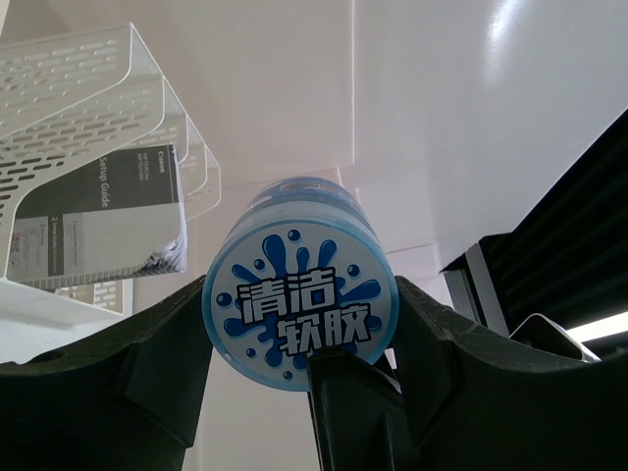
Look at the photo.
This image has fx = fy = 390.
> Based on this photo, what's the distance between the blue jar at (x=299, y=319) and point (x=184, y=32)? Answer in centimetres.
56.8 centimetres
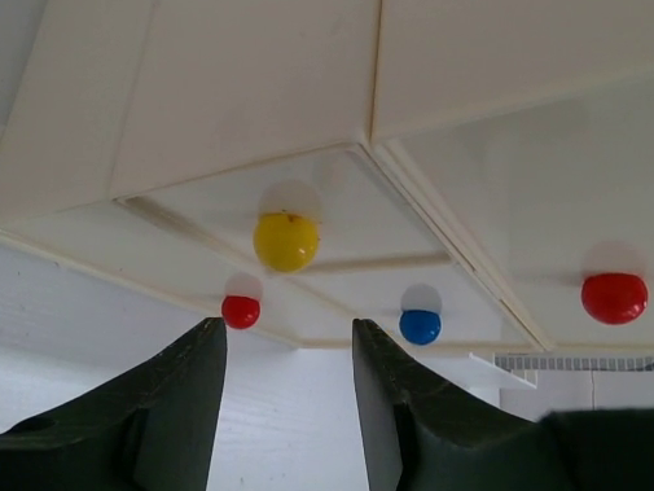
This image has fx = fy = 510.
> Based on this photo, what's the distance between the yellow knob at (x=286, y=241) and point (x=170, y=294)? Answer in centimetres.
12.2 centimetres
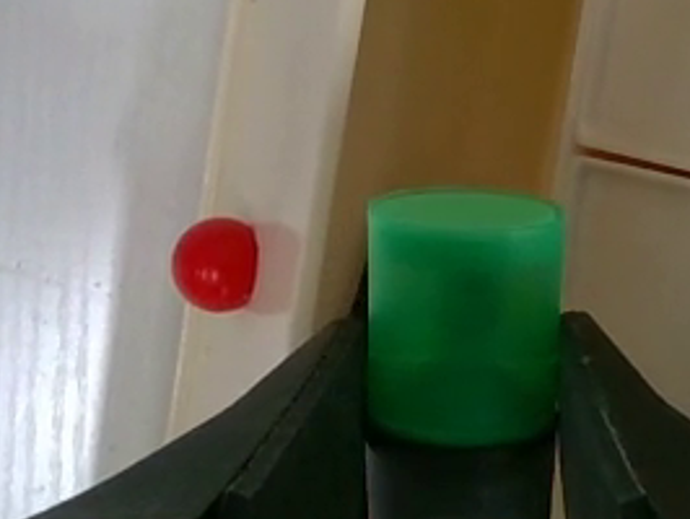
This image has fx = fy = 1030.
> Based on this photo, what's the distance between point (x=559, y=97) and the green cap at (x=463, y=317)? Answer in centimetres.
15.1 centimetres
